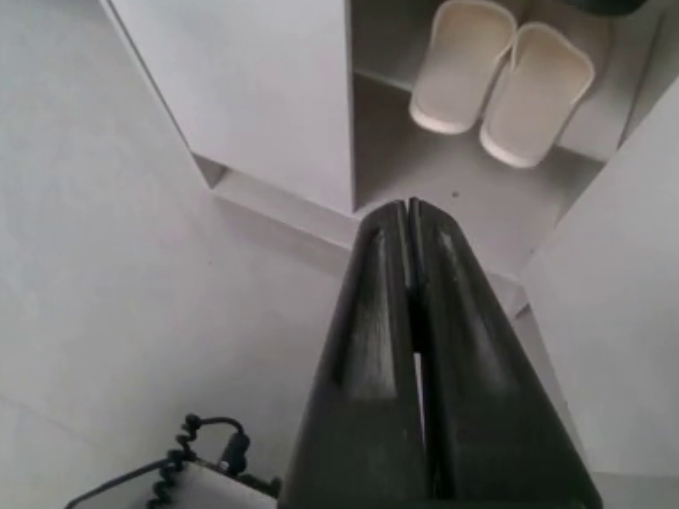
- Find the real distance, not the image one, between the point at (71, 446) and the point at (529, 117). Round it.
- roughly 80 centimetres
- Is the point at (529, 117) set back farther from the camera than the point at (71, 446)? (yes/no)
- No
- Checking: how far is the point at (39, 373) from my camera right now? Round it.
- About 92 centimetres from the camera.
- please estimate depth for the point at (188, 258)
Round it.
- The depth is 93 centimetres.
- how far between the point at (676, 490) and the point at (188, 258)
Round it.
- Estimated: 79 centimetres.
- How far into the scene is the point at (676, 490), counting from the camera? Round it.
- Around 77 centimetres.
